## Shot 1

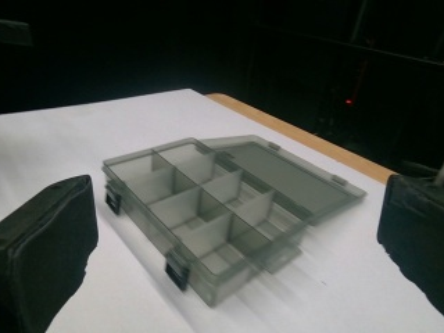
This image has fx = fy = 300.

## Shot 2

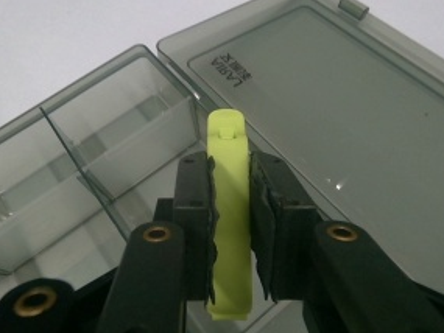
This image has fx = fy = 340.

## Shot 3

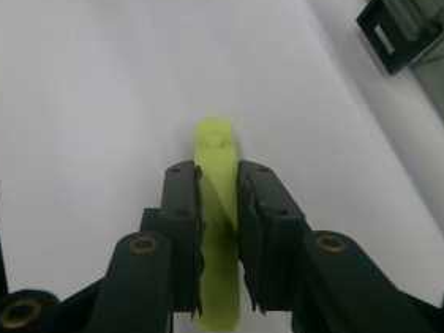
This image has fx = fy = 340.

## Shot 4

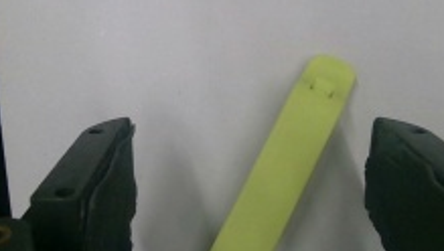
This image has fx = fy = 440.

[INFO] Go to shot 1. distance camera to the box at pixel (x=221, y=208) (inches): 12
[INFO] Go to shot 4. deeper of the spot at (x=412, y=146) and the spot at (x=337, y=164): spot at (x=337, y=164)
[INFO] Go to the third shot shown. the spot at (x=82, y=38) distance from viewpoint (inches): 6
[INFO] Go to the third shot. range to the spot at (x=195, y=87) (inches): 5
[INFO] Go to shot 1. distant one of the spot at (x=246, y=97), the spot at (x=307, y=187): spot at (x=246, y=97)
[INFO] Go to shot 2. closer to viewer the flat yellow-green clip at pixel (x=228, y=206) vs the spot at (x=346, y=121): flat yellow-green clip at pixel (x=228, y=206)
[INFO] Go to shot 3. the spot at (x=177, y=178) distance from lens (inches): 4
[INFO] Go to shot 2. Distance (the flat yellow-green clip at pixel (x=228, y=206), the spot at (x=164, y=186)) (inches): 4
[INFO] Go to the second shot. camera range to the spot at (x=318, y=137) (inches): 8
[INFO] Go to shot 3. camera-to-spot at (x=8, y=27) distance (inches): 6
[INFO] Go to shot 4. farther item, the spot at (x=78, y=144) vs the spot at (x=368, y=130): spot at (x=368, y=130)
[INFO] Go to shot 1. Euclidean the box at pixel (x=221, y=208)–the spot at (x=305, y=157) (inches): 10
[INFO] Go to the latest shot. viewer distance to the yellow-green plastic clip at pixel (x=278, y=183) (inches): 4
